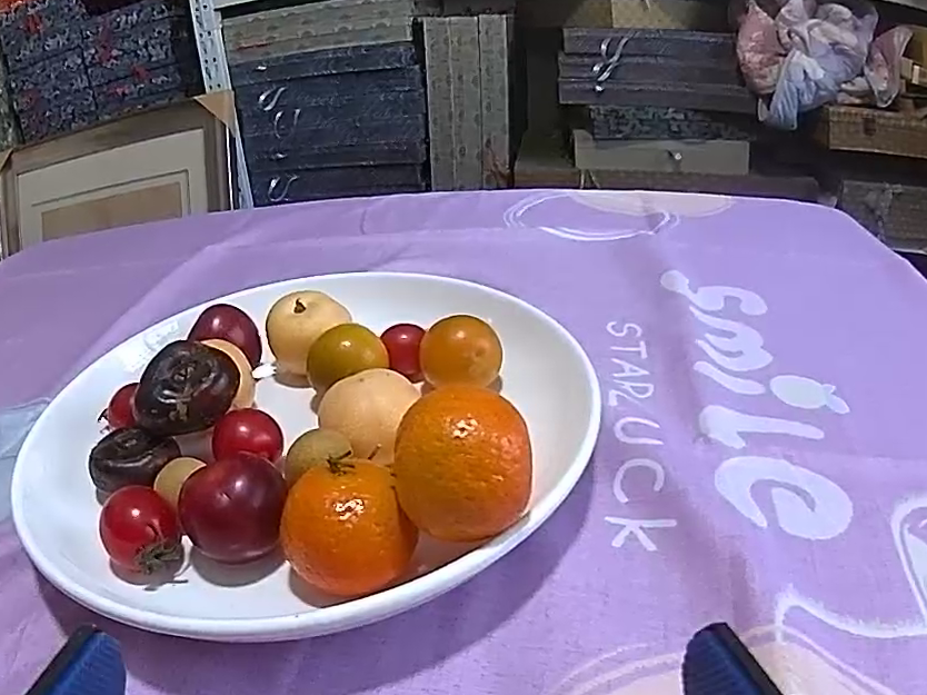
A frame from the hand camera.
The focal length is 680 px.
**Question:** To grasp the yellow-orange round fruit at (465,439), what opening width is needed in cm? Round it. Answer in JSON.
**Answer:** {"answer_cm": 4}

